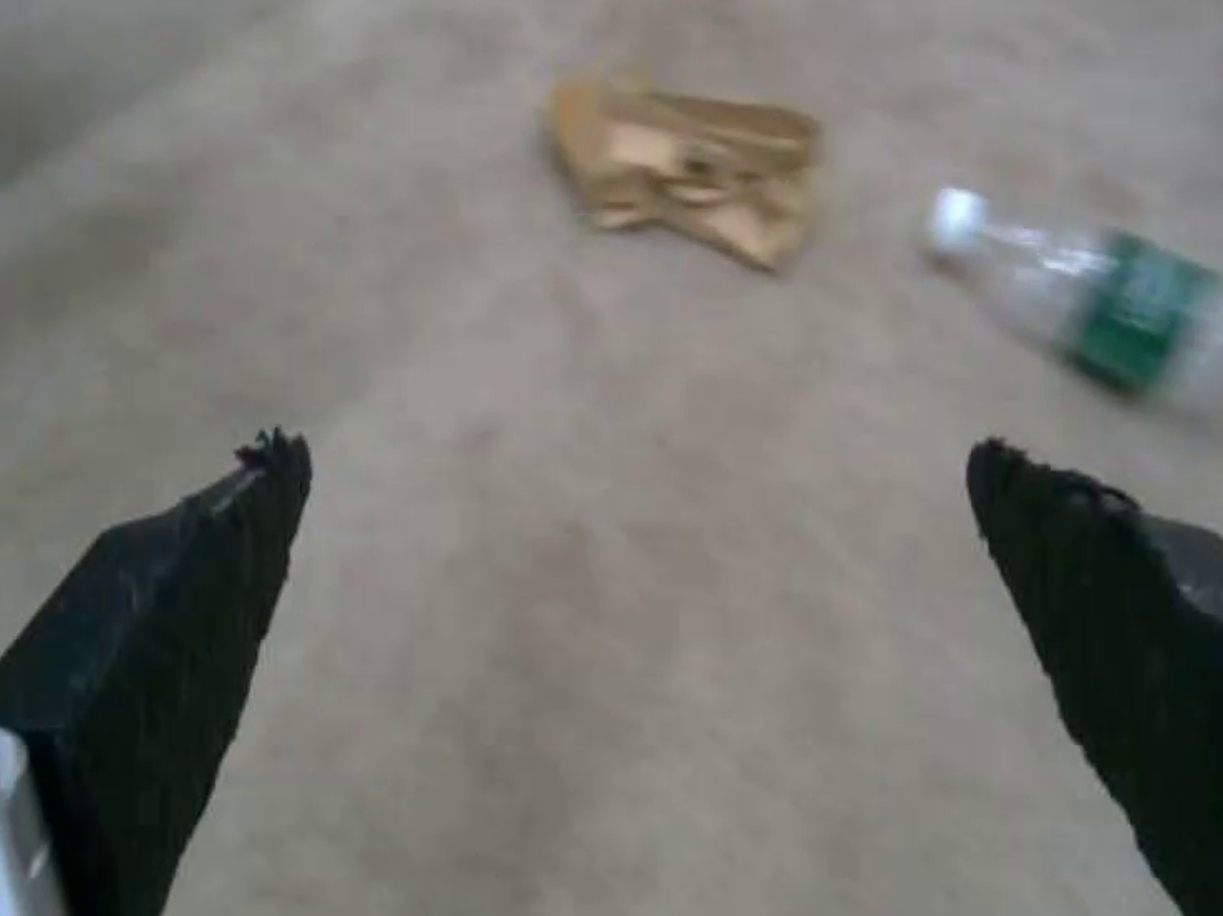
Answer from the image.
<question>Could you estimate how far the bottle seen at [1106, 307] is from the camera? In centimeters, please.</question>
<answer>46.7</answer>
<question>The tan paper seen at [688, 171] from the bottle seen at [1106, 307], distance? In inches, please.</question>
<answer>9.8</answer>
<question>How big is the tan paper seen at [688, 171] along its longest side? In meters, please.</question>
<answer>0.166</answer>
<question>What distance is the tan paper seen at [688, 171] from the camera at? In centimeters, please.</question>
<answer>50.8</answer>
